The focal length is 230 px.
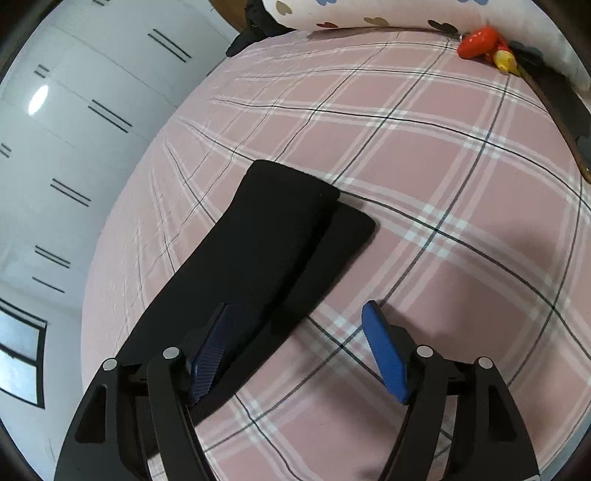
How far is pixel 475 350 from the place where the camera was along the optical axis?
7.6 centimetres

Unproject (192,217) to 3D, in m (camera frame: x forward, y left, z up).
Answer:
(0.270, 0.134, 0.041)

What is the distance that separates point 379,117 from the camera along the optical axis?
16.1 centimetres

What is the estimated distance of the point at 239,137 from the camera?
28.2cm

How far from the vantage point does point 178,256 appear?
25.7cm

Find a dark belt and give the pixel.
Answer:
(561, 122)

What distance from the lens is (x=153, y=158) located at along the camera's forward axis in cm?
67.4

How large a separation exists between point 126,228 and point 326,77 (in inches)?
24.06

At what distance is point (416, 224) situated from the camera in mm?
116

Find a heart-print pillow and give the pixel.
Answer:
(369, 11)

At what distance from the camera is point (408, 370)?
6.5cm

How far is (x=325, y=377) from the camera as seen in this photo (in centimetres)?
11.1

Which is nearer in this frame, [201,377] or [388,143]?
[201,377]

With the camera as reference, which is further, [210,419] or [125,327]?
[125,327]

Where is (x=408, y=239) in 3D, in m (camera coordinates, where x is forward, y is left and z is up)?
(0.116, -0.060, 0.006)

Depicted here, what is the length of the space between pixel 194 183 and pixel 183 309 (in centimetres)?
19.7

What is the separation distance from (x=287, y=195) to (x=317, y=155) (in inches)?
1.90

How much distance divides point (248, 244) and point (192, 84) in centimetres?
207.4

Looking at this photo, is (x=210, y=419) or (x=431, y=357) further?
(x=210, y=419)
